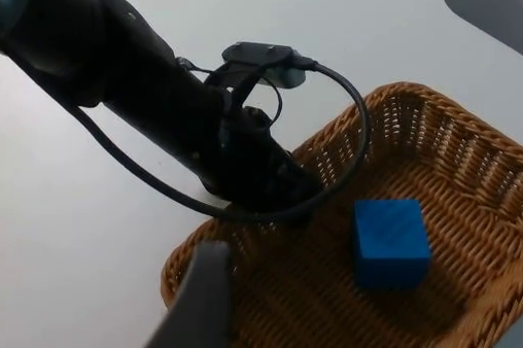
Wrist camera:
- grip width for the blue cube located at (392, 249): 5 cm
